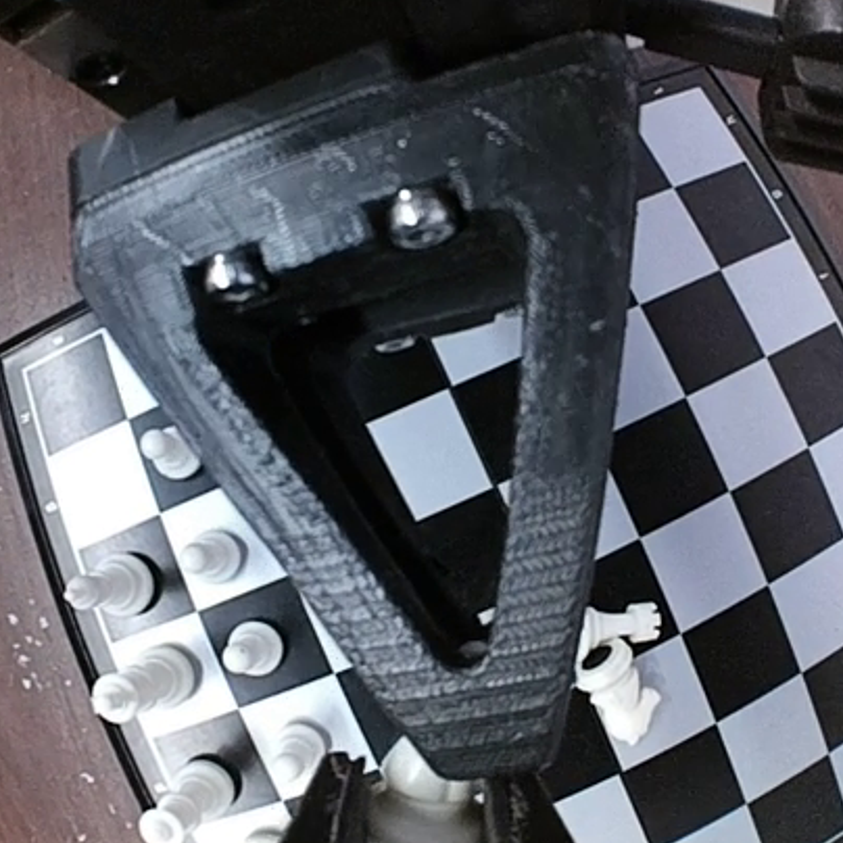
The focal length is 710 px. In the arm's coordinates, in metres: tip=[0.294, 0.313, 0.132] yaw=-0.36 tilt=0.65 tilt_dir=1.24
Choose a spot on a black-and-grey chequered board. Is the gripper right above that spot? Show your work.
Black-and-grey chequered board: at (781, 324)
Spot straight below the gripper: (427, 780)
Error right in the image ≈ 0.114 m
Error up in the image ≈ 0.101 m
Image right, in the arm's axes = (cos(yaw), sin(yaw)) = (cos(-0.36), sin(-0.36)) = (0.936, -0.352)
Image up, in the arm's axes = (-sin(yaw), cos(yaw)) = (0.352, 0.936)
Move = error right × image right + error up × image up = 0.114 × (0.936, -0.352) + 0.101 × (0.352, 0.936) = (0.142, 0.054) m
New position = tip + move = (0.294, 0.313) + (0.142, 0.054) = (0.436, 0.367) m
Distance to move = √(0.142² + 0.054²) = 0.152 m
Lined up (within 0.02 m)? 0.152 ≥ 0.02, so no
